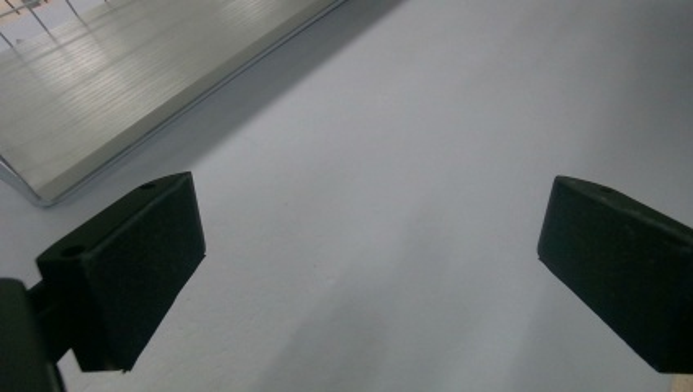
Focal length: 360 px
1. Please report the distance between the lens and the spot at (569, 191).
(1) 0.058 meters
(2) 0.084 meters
2
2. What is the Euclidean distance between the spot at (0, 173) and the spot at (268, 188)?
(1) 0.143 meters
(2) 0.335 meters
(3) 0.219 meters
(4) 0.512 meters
1
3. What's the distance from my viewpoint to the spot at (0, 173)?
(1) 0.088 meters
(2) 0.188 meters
2
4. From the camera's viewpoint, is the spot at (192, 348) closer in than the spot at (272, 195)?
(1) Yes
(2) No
1
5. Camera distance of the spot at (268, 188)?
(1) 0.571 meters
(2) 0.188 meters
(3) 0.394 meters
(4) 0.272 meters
2
